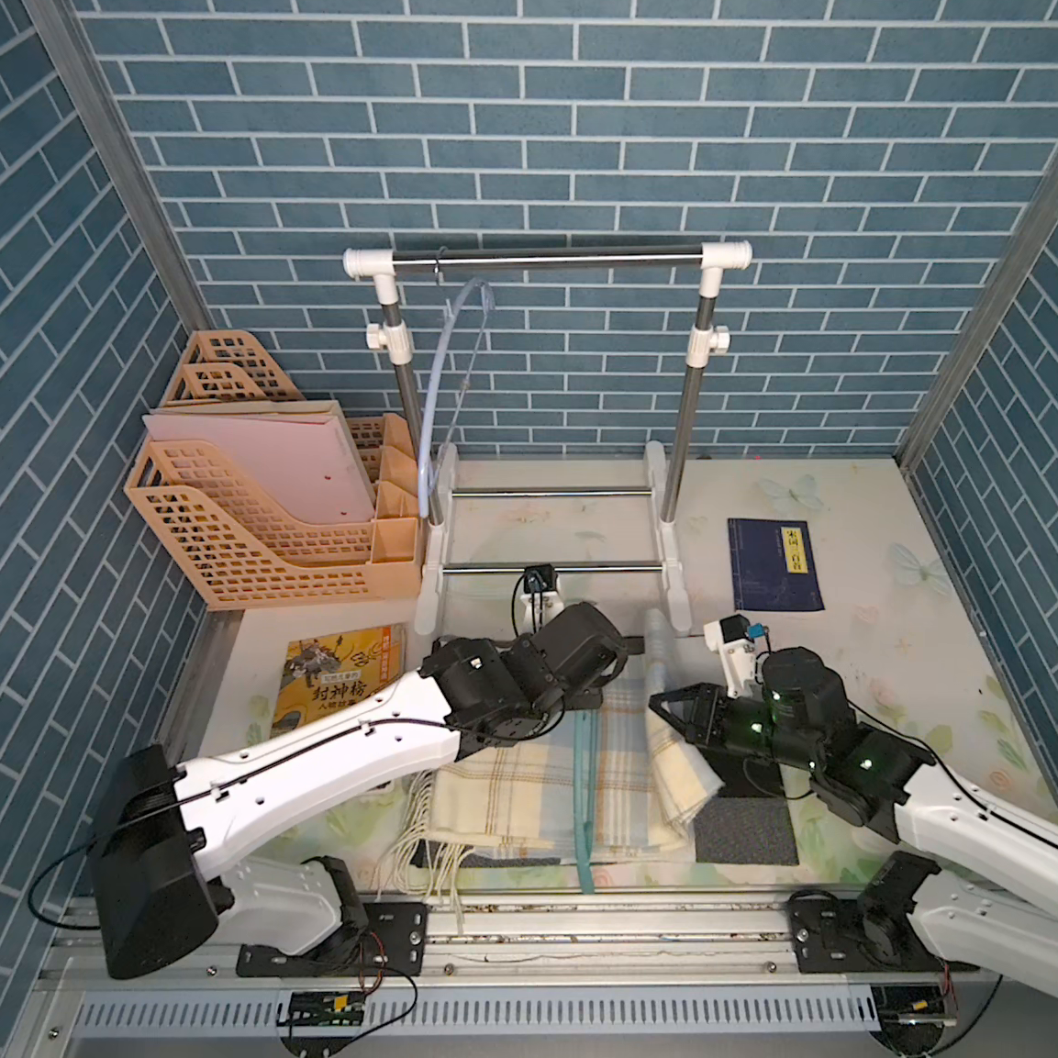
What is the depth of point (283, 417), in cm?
85.4
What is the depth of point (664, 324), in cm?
105.4
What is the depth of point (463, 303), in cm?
81.5
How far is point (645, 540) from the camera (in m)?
1.121
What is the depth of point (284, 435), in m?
0.869
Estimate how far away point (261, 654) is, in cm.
98.7
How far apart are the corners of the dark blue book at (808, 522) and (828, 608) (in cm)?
16.1
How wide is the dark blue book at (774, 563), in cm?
13.7
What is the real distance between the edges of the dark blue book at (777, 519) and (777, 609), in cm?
16.8
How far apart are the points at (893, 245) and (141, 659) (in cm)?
119.3
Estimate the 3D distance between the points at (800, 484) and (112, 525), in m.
1.060
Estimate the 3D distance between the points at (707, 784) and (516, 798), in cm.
23.5
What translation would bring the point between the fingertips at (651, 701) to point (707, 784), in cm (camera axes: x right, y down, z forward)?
5.7, 8.1, -4.0
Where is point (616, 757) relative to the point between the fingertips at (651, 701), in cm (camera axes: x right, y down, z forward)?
-3.5, 9.1, 7.2
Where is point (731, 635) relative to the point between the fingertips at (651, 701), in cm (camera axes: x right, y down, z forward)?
8.4, -8.5, -4.2
